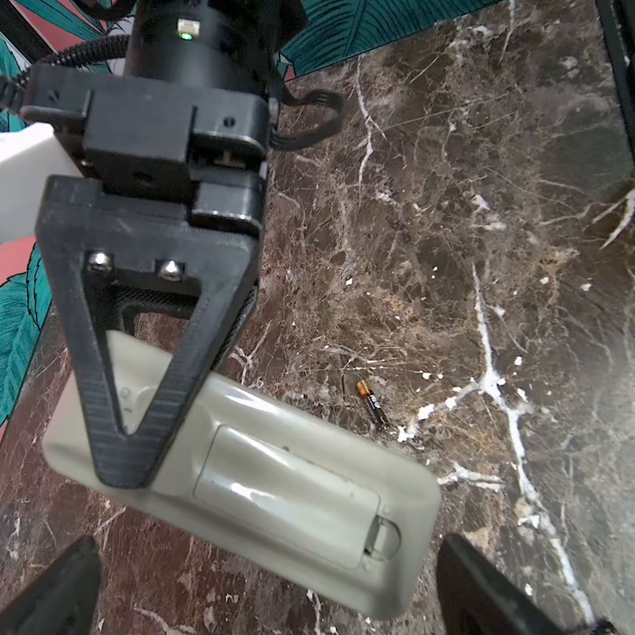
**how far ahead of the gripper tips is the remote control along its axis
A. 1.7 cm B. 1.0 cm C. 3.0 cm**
C

